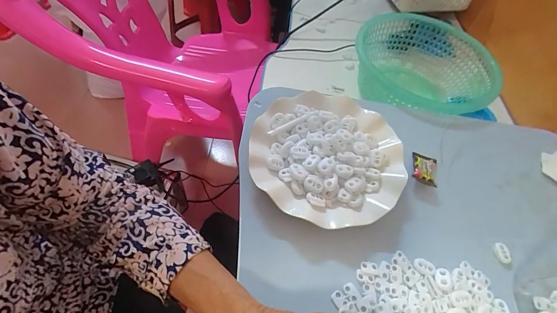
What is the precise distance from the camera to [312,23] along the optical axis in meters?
0.670

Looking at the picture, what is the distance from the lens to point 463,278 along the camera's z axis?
0.303 meters

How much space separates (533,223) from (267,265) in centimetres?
32.7

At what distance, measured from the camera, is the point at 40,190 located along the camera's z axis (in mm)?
240

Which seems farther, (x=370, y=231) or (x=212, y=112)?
(x=212, y=112)

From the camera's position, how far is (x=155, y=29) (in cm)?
91.5

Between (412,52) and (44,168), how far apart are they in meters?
0.633

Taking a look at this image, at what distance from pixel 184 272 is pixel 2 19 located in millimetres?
554

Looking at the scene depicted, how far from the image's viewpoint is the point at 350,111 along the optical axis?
1.280 feet

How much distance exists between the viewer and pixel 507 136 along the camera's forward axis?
437mm

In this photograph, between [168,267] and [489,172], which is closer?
[168,267]

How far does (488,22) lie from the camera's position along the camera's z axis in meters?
0.664

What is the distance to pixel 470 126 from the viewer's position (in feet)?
1.431

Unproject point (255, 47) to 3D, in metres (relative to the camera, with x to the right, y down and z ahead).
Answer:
(-0.085, -0.398, 1.079)

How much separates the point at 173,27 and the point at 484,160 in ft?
4.913

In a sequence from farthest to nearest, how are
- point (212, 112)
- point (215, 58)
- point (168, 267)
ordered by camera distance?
point (215, 58) → point (212, 112) → point (168, 267)

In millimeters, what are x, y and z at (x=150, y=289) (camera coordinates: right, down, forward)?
(-119, 123, 273)

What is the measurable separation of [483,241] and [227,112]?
47.7 cm

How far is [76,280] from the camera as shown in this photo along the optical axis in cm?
33.6

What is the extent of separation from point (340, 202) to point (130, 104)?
77.9 centimetres

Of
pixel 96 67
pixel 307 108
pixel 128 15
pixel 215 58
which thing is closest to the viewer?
pixel 307 108

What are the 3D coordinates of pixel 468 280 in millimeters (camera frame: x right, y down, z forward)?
(195, 127, 303)
